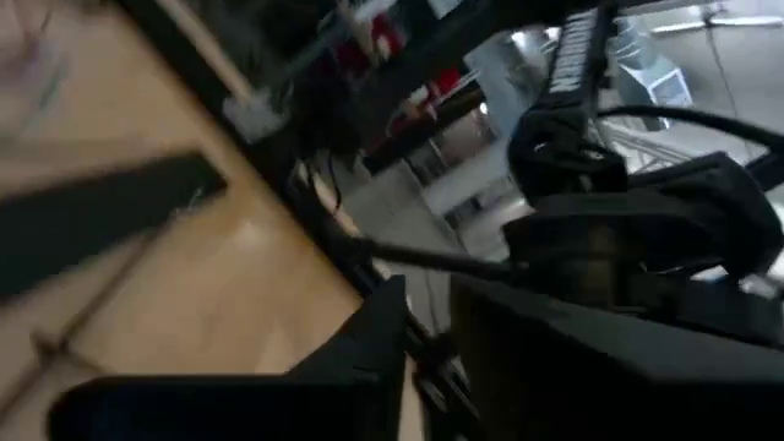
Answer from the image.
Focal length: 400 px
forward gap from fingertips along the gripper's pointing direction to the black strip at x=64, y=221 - 4.4 inches.
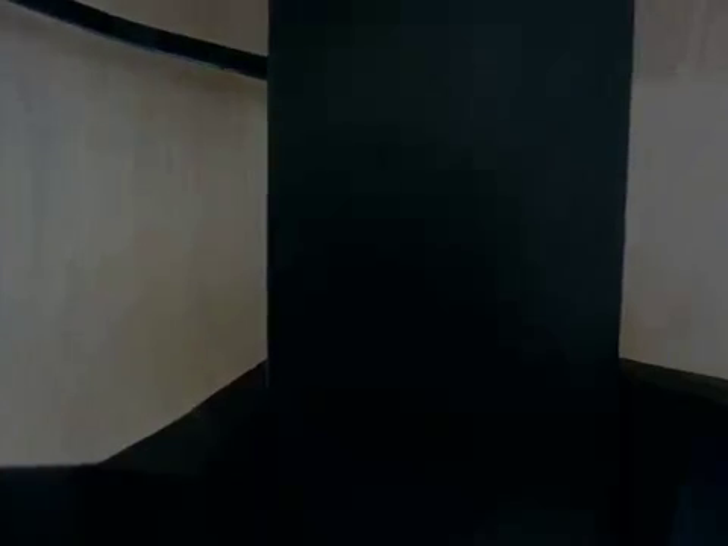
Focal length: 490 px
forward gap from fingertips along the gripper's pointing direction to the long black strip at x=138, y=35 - 1.3 inches.
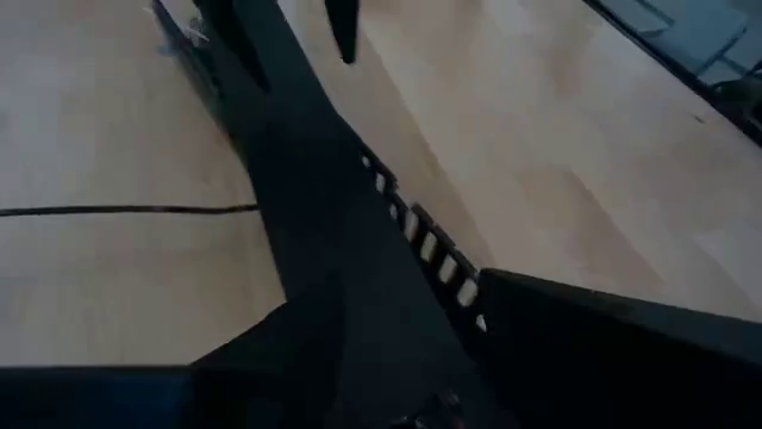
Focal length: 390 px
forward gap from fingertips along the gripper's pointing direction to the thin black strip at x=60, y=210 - 4.0 inches.
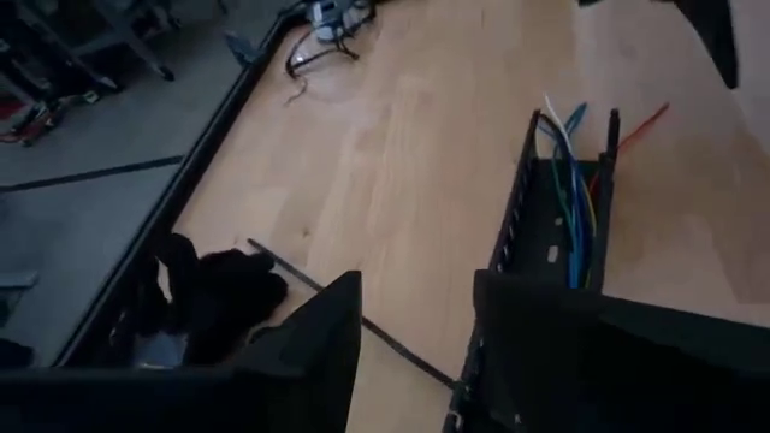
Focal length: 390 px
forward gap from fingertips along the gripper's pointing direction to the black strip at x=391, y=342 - 4.0 inches.
